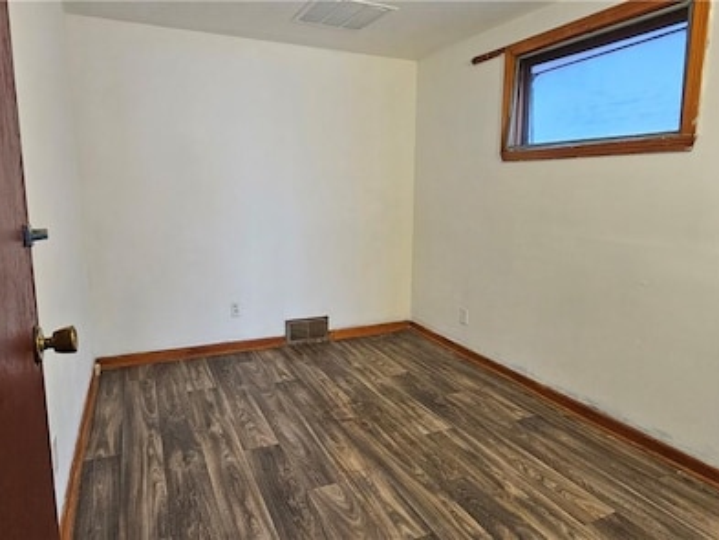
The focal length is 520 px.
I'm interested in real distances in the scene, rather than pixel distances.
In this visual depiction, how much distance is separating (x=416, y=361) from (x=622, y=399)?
1.33 metres

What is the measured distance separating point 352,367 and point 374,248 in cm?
104

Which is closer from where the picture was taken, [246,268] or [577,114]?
[577,114]

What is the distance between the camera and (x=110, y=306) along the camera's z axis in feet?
10.6

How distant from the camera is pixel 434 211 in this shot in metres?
3.78

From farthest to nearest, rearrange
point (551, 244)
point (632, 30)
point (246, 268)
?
point (246, 268), point (551, 244), point (632, 30)

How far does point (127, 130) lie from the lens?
3107mm

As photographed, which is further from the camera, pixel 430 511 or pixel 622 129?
pixel 622 129

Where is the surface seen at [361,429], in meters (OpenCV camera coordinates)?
(0.01, 0.78, 2.52)

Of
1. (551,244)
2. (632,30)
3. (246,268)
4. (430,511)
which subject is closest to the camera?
(430,511)

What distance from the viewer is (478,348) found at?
3.42 metres

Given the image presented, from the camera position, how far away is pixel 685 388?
7.26 feet

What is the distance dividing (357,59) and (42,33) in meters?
2.13

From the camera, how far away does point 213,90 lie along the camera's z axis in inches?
130

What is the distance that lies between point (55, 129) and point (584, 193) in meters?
2.46

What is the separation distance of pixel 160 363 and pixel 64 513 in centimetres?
170

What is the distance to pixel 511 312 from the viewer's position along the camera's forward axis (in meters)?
3.12

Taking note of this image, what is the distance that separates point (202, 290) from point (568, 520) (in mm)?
2552

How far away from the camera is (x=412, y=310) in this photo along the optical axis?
4207 millimetres

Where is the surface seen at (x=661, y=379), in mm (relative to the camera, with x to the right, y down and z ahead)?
(1335, 486, 2309)

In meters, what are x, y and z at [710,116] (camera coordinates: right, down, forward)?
(1.37, -0.60, 2.04)

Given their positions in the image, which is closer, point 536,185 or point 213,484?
point 213,484

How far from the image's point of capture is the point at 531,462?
2237 millimetres
